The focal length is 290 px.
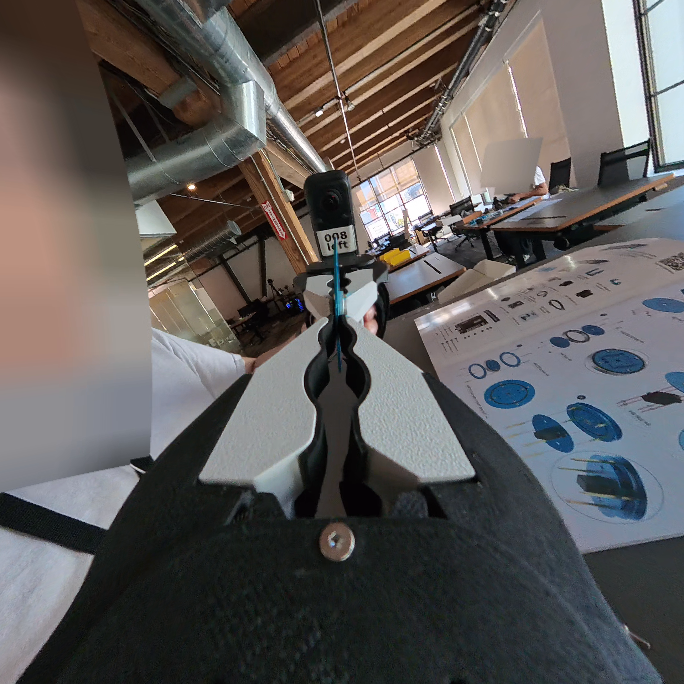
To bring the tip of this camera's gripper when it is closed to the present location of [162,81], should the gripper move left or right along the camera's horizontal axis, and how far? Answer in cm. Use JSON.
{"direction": "left", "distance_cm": 127.5}

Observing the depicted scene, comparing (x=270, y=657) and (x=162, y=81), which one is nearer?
(x=270, y=657)

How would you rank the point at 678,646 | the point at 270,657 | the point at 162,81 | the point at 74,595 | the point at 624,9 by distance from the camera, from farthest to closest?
1. the point at 624,9
2. the point at 162,81
3. the point at 74,595
4. the point at 678,646
5. the point at 270,657

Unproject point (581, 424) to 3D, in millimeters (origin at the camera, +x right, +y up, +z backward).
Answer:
(165, -57, -198)

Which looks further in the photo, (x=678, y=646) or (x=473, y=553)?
(x=678, y=646)

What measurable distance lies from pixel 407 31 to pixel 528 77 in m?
2.25

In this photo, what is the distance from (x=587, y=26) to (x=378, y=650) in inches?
225.35

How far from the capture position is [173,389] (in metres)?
0.34

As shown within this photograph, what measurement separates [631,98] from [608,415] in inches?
211.43

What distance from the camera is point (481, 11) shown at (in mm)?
3977

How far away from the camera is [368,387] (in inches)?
3.54

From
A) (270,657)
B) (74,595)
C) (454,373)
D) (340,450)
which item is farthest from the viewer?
(454,373)

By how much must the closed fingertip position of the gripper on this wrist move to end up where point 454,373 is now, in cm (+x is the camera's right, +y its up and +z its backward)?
(12.6, -4.8, -16.5)

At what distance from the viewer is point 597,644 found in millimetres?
42

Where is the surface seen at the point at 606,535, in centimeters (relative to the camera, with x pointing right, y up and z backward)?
(13.0, -9.5, -14.1)

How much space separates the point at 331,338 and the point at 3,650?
0.24 metres

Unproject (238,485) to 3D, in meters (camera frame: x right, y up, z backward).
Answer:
(-0.023, -0.032, -0.063)

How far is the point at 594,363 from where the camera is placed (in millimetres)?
239

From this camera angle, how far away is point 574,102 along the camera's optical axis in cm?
389.3

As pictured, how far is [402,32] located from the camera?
378.7 cm

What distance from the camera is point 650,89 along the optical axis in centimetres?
330.1

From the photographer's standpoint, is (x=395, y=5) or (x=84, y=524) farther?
(x=395, y=5)

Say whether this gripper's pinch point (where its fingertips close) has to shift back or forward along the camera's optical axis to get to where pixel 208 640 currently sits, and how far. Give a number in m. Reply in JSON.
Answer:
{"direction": "back", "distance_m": 0.113}

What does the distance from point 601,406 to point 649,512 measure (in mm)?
79

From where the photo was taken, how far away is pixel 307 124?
468.0 cm

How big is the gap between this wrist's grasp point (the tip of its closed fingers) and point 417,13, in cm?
491.5

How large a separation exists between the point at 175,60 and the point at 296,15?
49.68 inches
